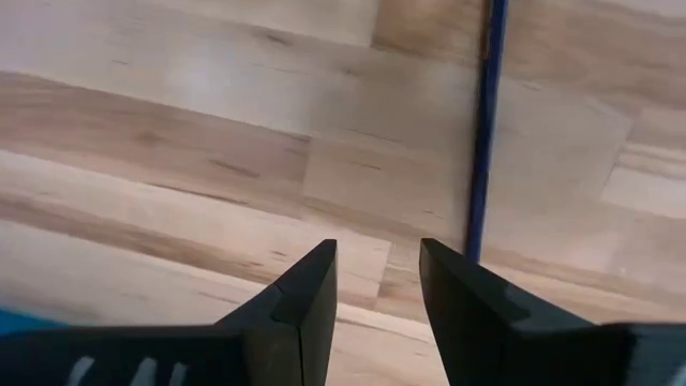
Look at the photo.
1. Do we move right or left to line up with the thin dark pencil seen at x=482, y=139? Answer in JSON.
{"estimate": "right"}
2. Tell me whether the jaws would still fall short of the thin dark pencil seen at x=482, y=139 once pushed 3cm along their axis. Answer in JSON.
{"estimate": true}
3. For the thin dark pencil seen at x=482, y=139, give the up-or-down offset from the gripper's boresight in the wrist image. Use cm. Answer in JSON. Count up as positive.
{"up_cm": 2.3}
